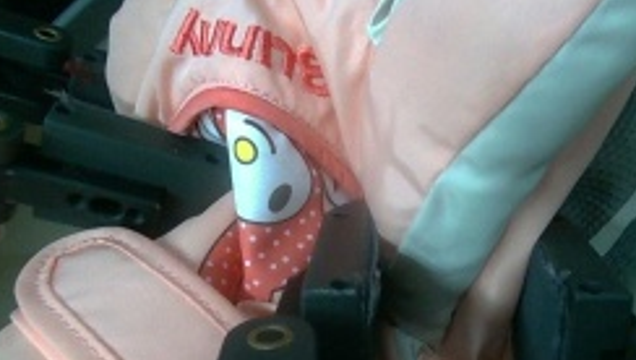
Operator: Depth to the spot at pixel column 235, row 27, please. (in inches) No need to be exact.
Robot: Around 4in
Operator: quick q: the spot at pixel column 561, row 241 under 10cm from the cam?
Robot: Yes
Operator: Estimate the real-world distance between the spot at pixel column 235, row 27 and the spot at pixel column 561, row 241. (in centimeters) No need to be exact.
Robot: Around 6cm
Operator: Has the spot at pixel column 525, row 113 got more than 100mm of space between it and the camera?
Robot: No
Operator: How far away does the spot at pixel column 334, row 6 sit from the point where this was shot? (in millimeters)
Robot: Around 84mm
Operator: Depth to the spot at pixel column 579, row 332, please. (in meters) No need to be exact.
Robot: Around 0.07m
